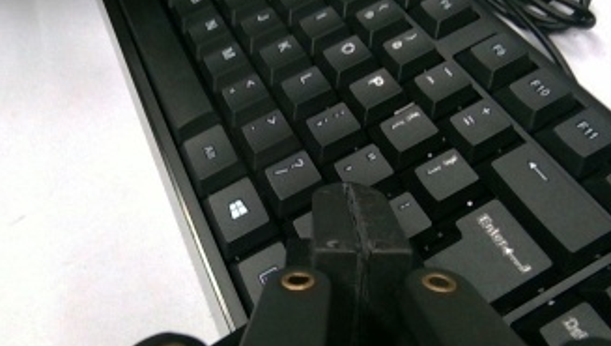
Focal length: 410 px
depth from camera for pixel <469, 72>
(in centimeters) 13.5 centimeters.
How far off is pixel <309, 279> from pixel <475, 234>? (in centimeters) 5.9 centimeters.
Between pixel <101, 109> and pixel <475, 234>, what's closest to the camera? Pixel <475, 234>.
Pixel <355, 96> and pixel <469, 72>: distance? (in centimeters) 3.9 centimeters.
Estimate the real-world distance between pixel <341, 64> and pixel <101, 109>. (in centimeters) 10.5 centimeters.
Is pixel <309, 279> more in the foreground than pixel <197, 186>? Yes.
